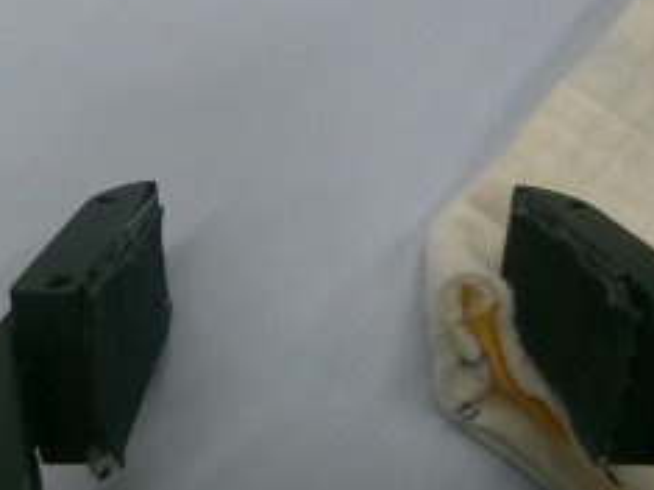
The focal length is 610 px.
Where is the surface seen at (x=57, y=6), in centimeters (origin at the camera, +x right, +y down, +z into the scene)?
(-6.3, -5.5, 13.6)

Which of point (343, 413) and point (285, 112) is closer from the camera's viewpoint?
point (343, 413)

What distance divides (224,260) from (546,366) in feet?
0.190

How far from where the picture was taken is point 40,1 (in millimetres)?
136

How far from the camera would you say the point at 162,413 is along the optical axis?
97mm

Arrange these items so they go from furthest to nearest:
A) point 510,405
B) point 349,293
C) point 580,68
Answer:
point 580,68
point 349,293
point 510,405

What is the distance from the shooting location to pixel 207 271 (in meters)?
0.110

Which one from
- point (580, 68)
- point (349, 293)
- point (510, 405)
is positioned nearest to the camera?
point (510, 405)

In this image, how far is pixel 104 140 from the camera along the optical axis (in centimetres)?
12.1

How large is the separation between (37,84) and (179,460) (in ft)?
0.277

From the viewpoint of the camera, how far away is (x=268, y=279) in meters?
0.110

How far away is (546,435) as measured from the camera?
85 mm

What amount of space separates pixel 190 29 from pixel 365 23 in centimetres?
4.1

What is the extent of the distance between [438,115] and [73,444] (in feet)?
0.319

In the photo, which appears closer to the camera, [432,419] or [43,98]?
[432,419]

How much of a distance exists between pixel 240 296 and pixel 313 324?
1.4 cm

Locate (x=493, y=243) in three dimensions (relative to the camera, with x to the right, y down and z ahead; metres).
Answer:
(0.028, 0.000, 0.104)

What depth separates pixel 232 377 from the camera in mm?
101

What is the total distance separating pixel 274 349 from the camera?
0.343 feet

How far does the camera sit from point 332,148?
0.125 meters

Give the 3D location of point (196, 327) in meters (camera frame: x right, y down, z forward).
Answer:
(-0.023, 0.014, 0.105)

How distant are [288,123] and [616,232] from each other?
69 mm

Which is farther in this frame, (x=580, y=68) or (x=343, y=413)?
(x=580, y=68)
